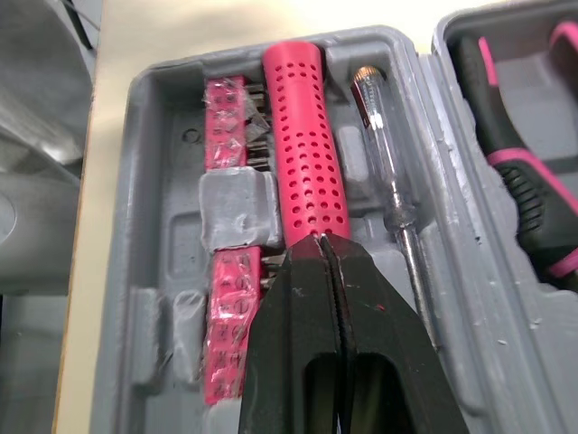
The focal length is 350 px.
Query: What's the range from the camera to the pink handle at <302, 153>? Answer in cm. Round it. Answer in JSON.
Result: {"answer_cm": 12}
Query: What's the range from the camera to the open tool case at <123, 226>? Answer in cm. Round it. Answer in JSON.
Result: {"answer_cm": 13}
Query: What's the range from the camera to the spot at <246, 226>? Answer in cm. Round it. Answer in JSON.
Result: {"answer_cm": 12}
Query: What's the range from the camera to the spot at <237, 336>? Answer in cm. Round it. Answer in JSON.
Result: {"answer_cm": 11}
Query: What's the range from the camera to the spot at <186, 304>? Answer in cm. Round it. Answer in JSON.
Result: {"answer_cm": 11}
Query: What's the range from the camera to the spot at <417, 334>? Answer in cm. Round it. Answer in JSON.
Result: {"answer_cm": 6}
